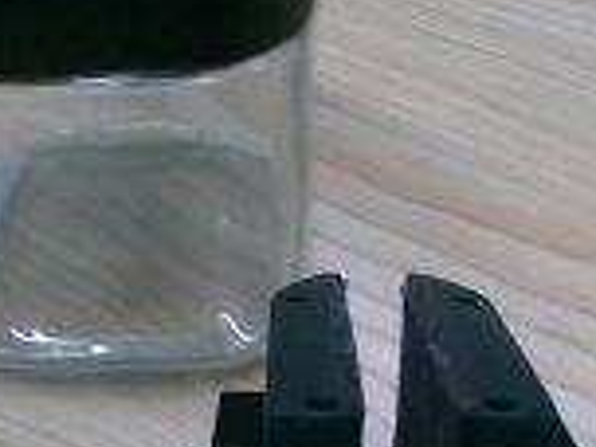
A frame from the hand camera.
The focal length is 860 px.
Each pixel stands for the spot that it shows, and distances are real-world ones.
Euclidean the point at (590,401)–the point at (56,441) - 4in
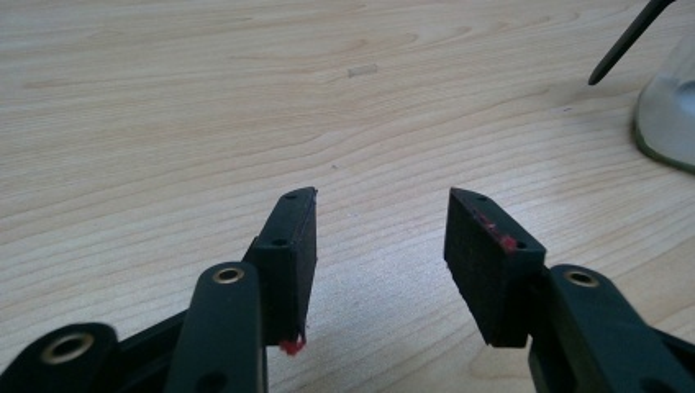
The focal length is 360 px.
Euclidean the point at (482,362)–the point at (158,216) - 5in
